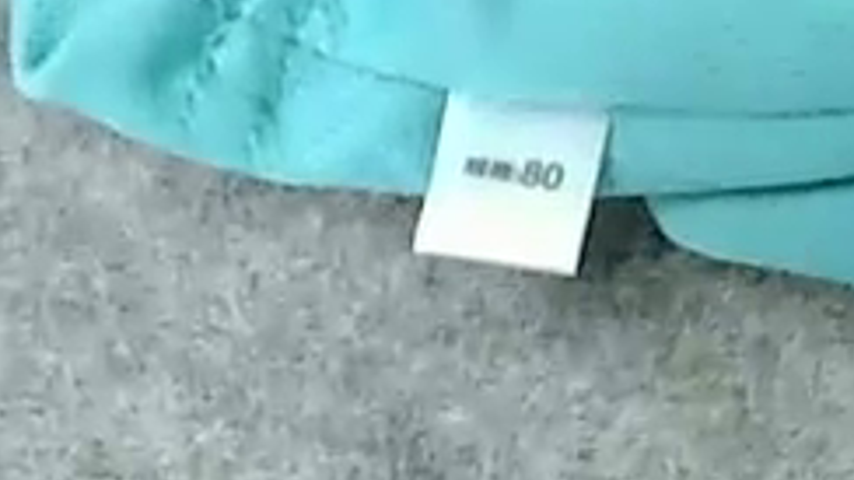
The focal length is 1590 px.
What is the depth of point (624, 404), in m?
0.168
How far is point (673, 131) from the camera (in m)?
0.140
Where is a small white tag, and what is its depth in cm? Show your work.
Location: (516, 187)
Endpoints: (431, 171), (593, 196)
Apparent span = √((593 - 431)² + (196 - 171)²) = 164 px
Real span ≈ 1.4 cm
Depth = focal length · real span / apparent span = 1590 · 1.4 / 164 = 13.6 cm
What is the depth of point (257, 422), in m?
0.169
